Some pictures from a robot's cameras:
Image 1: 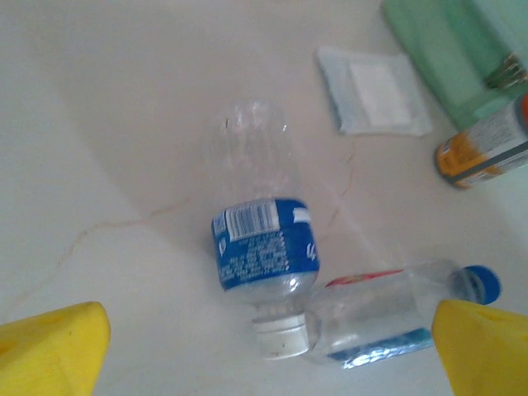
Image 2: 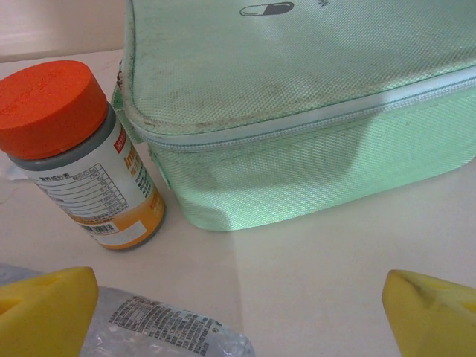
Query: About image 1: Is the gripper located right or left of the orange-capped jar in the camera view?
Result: left
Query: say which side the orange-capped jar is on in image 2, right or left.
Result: left
